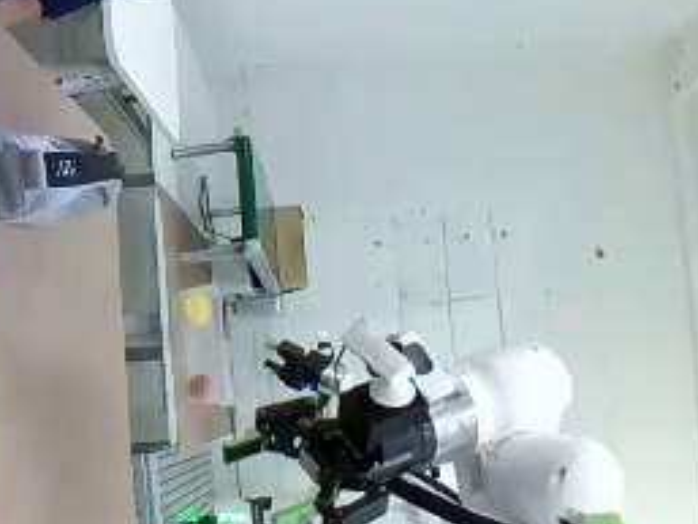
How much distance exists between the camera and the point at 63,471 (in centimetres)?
90.5

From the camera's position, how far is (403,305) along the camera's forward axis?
362.9cm

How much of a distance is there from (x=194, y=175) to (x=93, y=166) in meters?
1.60

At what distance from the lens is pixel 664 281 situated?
360.5 centimetres

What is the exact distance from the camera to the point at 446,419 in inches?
34.47

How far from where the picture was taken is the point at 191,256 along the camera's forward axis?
2149mm

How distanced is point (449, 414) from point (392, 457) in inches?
2.85

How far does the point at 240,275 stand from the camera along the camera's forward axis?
255.6 cm

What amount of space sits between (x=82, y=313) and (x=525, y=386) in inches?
18.46

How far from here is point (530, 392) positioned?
0.95m

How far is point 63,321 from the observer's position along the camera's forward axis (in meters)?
0.96

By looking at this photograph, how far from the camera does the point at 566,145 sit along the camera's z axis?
145.34 inches

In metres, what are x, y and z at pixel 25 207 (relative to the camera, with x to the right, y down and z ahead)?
(-0.255, -0.044, 0.750)

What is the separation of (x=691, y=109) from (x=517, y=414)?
2952 mm

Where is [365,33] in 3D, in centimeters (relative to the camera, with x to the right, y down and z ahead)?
(6.9, -83.6, 355.8)

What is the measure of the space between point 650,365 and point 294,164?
5.032ft

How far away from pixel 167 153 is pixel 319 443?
130.3cm

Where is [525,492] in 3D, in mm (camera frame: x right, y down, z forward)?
(170, 216, 907)
